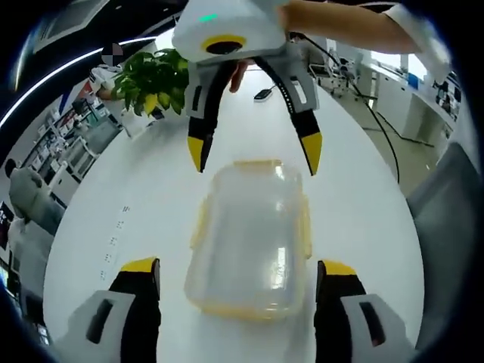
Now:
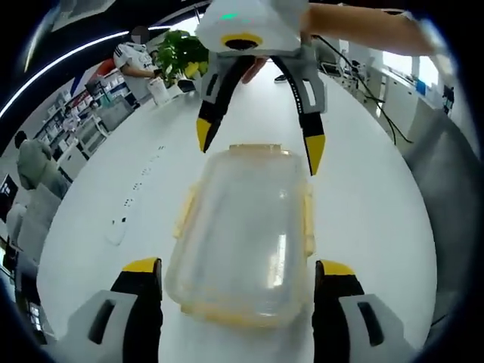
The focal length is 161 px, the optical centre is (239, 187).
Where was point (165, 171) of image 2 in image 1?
[130, 245]
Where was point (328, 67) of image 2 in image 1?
[316, 68]
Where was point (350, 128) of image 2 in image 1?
[346, 173]
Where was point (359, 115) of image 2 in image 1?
[357, 145]
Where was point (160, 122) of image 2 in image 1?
[130, 164]
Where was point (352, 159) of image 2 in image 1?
[342, 233]
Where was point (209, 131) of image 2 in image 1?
moved
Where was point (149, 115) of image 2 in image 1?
[123, 150]
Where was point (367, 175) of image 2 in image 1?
[358, 256]
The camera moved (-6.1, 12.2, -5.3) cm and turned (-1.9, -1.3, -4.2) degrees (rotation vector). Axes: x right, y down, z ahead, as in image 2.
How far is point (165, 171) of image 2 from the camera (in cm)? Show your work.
Match in image 1: (130, 245)
Lens distortion: too large to triangulate
Depth by eye ~ 30.3 cm
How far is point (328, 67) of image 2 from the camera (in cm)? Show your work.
Match in image 1: (316, 68)
Lens distortion: too large to triangulate
Depth by eye ~ 179.0 cm
